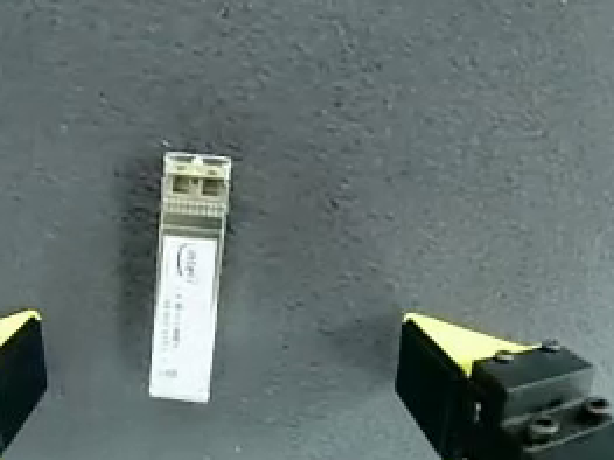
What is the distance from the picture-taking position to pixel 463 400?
8.5cm

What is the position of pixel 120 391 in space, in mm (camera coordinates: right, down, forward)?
(-43, 41, 109)

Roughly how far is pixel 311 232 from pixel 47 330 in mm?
67

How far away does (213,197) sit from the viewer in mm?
98

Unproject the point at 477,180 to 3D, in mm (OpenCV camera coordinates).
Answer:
(43, -11, 117)

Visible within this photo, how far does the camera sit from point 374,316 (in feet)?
0.383

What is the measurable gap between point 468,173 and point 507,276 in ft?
0.098

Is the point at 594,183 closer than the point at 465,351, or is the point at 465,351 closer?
the point at 465,351

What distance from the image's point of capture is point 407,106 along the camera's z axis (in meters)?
0.111

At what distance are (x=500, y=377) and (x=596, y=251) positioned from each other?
7.4 centimetres

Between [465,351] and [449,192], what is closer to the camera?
[465,351]

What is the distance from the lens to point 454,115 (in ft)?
0.373

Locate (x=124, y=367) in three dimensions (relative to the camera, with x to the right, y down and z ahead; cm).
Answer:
(-4.1, 3.4, 10.8)

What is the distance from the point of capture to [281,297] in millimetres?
112

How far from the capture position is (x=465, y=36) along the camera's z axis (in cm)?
11.2

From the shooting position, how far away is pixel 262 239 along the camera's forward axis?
0.360 feet

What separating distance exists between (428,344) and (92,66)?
0.095 metres

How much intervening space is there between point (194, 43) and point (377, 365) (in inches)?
3.46

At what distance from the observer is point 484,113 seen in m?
0.115

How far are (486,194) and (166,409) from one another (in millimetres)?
94
